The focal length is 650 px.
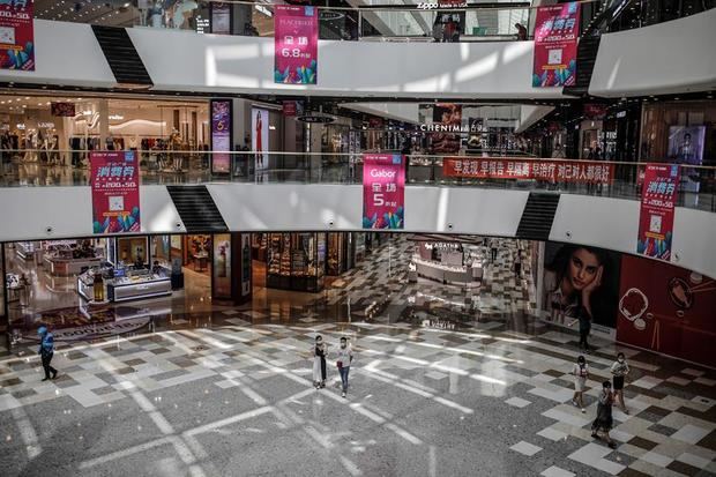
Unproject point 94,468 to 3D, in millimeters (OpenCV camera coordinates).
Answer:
(-4710, 4102, 11617)

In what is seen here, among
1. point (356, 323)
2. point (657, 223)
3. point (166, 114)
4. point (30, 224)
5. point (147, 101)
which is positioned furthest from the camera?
point (166, 114)

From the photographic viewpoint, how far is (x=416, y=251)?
35.7 meters

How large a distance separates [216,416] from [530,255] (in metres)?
25.2

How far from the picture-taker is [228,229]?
19984 mm

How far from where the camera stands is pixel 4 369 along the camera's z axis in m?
16.8

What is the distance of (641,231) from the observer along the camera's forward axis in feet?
49.2

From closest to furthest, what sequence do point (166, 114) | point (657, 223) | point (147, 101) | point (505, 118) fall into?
1. point (657, 223)
2. point (147, 101)
3. point (166, 114)
4. point (505, 118)

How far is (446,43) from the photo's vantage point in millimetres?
19469

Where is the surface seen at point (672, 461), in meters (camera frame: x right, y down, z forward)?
(6.00, 4.25, 12.41)

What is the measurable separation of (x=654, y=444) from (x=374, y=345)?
828 cm

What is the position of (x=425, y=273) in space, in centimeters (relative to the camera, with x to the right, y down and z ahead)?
(306, 157, 2945)

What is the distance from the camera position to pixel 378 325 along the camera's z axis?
2166 cm

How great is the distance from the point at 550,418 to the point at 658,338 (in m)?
7.10

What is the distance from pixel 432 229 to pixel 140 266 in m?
12.9

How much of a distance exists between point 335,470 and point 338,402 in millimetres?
3164

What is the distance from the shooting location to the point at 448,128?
96.5ft

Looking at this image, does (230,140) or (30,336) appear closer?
(30,336)

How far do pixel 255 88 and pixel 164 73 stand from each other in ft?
8.67

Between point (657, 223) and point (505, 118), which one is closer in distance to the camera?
point (657, 223)

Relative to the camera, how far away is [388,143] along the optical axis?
4666 cm

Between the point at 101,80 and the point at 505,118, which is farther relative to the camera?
the point at 505,118

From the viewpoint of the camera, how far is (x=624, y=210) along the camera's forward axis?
17.0 metres
